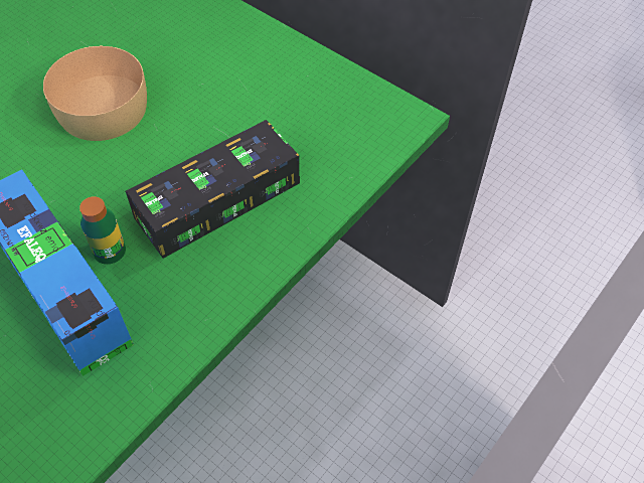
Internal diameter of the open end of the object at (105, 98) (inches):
5.6
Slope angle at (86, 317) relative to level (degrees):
1
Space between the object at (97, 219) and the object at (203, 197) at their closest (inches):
1.2
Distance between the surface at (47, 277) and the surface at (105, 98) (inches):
15.4
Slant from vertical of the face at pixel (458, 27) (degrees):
0
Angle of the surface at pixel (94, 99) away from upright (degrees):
90
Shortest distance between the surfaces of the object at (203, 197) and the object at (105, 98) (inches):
5.6
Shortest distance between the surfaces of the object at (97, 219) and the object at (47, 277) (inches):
0.9
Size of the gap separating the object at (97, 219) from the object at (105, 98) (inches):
6.8
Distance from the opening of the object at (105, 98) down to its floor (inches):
2.1
